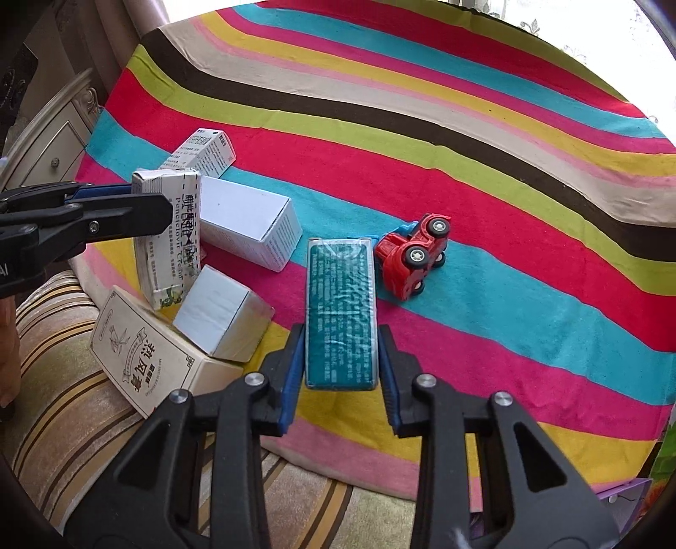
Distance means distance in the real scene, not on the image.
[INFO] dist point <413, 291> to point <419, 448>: 0.098 m
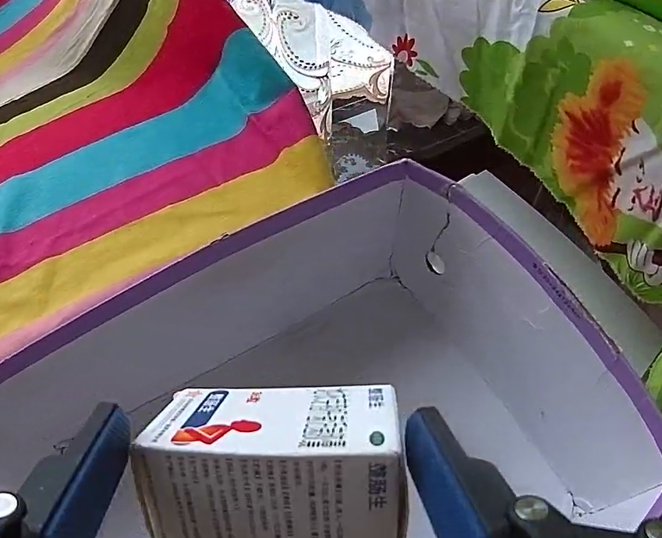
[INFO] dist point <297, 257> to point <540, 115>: 0.207 m
